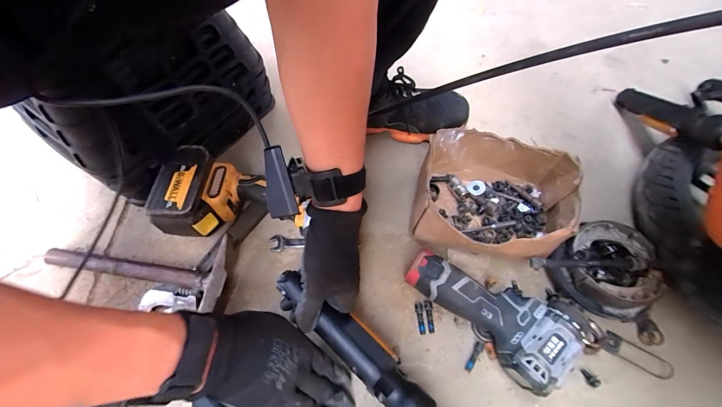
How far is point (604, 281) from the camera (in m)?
0.373
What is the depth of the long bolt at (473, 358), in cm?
37.6
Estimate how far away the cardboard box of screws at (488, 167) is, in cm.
43.6
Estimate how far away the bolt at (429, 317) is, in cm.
39.8
